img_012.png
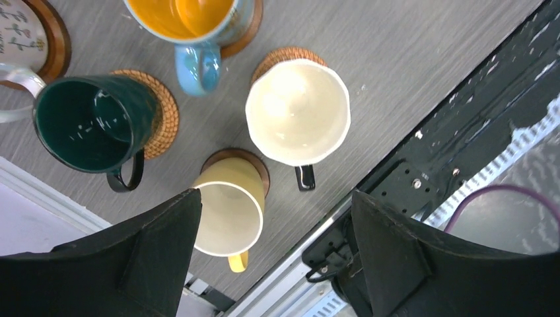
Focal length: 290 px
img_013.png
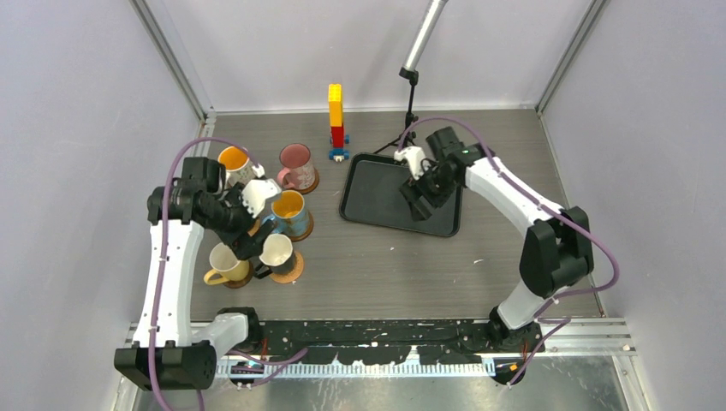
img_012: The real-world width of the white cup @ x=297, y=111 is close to 3.3 inches.
